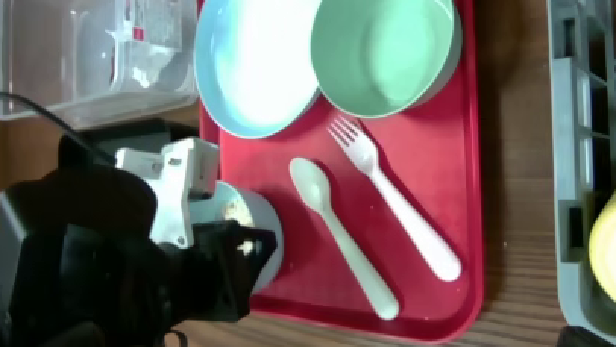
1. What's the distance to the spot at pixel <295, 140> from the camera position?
Roughly 45.8 cm.
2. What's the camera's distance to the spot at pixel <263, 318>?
Roughly 48.8 cm.
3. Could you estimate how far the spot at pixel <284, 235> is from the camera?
Roughly 46.6 cm.
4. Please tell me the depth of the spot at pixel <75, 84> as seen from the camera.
Roughly 73.7 cm.
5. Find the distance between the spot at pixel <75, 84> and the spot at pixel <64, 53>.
Roughly 4.7 cm.
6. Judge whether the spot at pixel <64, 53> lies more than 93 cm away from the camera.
No.
